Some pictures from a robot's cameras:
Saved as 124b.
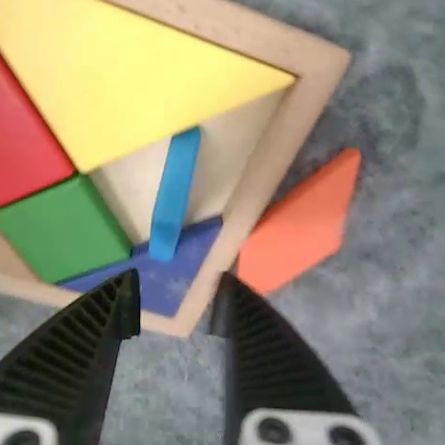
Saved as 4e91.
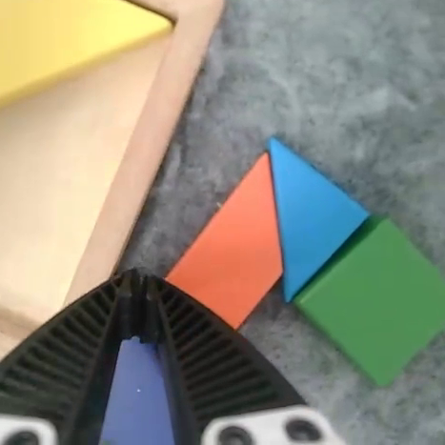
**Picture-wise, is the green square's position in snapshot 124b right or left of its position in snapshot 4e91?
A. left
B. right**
A. left

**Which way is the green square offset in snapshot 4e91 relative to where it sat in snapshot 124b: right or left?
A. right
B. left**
A. right

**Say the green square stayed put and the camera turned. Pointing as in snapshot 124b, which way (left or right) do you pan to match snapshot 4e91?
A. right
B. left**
B. left

